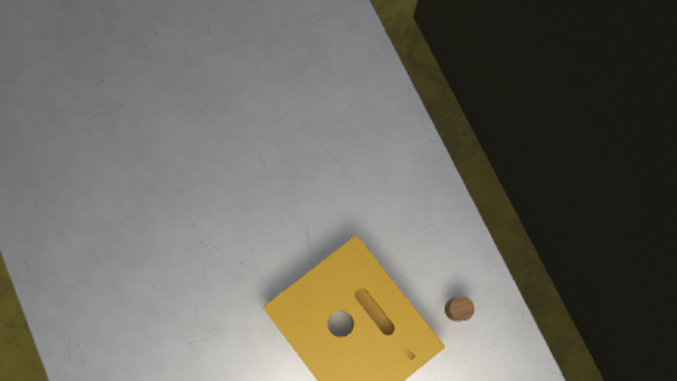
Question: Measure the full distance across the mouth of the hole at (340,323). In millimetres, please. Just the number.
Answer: 31

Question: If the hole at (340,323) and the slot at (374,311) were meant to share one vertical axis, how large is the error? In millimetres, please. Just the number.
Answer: 42

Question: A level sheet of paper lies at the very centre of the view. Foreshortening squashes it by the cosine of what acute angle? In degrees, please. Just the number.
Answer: 12

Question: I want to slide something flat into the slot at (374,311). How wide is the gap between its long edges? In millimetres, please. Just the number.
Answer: 16

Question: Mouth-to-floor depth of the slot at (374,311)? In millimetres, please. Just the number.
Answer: 21

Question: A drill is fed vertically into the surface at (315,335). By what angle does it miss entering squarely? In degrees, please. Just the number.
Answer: 0

